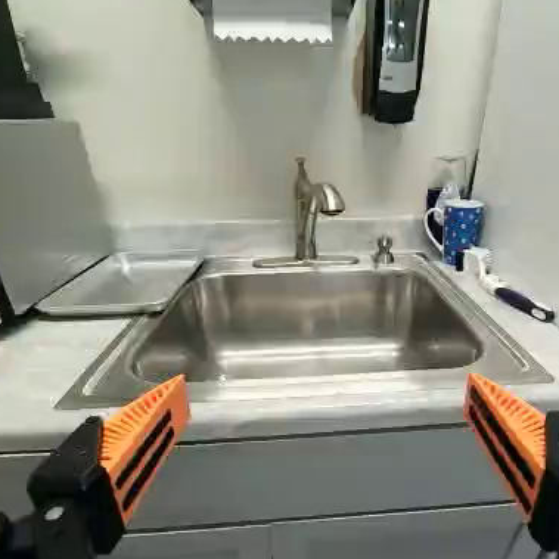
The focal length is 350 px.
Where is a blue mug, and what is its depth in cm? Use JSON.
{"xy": [462, 217], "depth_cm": 79.4}
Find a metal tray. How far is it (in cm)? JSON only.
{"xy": [130, 283], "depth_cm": 76.3}
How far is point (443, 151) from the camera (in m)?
0.885
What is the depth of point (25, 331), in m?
0.593
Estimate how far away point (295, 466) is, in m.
0.450
